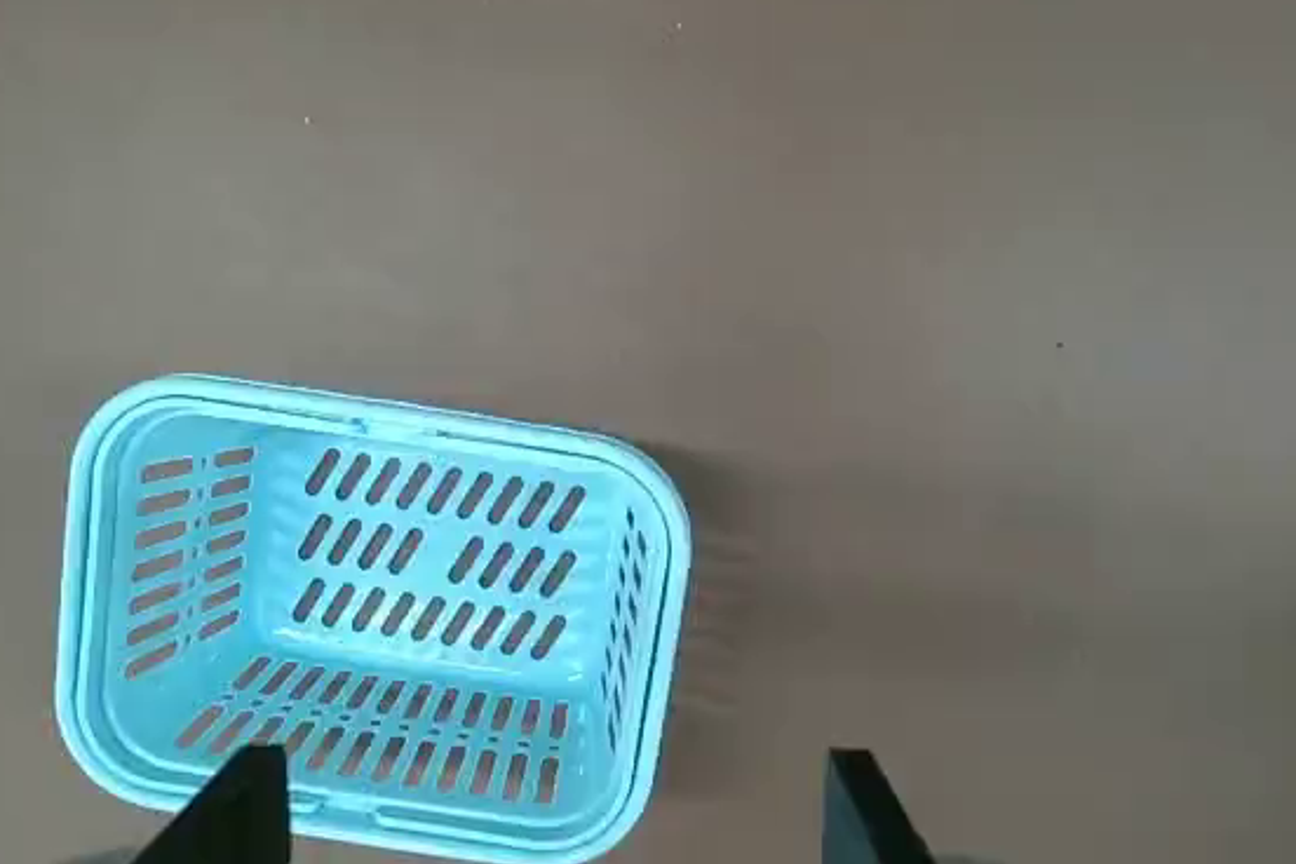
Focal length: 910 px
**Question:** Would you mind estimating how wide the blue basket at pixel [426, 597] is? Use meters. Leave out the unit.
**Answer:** 0.319

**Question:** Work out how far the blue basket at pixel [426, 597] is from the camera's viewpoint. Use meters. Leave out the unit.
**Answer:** 0.651

